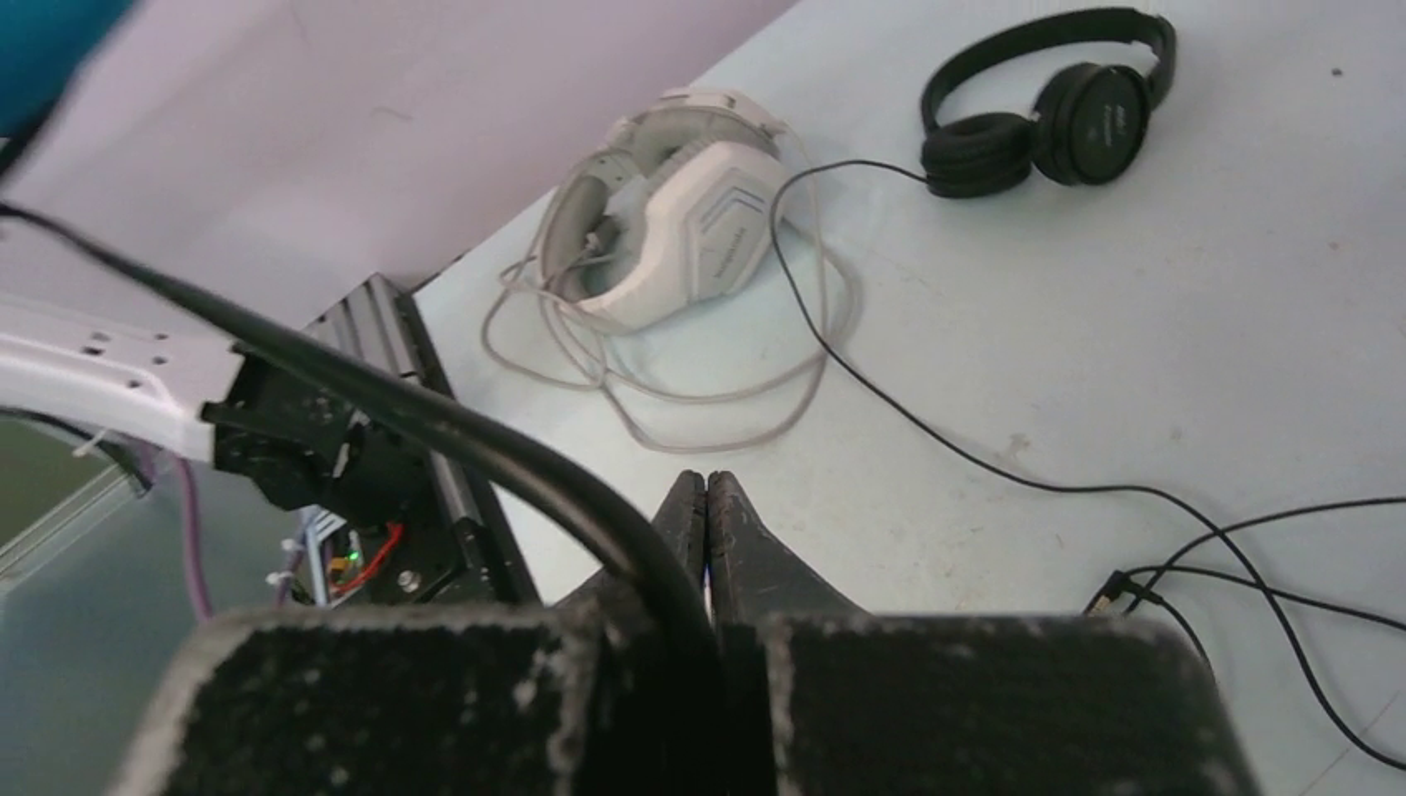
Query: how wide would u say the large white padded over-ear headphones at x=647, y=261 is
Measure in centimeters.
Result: 19.7 centimeters
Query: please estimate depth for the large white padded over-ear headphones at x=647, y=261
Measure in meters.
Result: 0.468 meters
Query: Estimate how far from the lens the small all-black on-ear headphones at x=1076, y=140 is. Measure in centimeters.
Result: 40.7 centimeters
